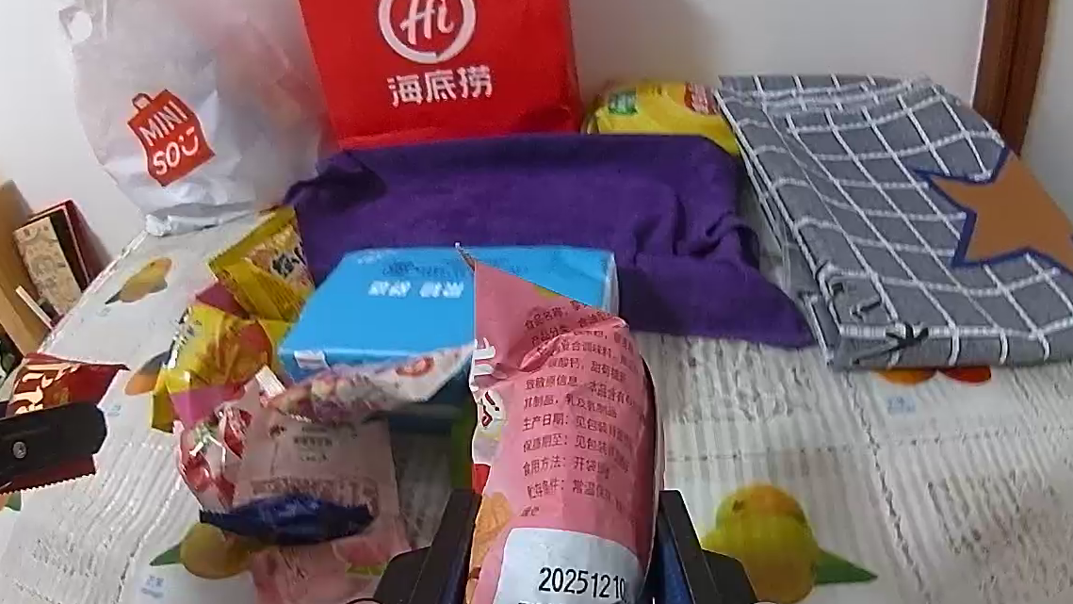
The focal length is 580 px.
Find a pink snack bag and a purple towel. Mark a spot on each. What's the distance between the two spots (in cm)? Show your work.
Pink snack bag: pixel (561, 447), depth ≈ 9.6 cm
Purple towel: pixel (650, 200), depth ≈ 42.2 cm
Offset across the image ≈ 14.9 cm
Depth offset = 42.2 − 9.6 = 32.6 cm
Distance = √(offset across the image² + depth offset²) = √(14.9² + 32.6²) = 35.8 cm
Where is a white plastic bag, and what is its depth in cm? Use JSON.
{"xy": [195, 115], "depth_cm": 42.0}
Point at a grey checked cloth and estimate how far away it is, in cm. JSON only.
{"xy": [844, 157], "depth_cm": 41.8}
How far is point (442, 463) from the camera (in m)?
0.270
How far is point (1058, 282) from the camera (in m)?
0.281
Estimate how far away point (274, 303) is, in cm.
30.3
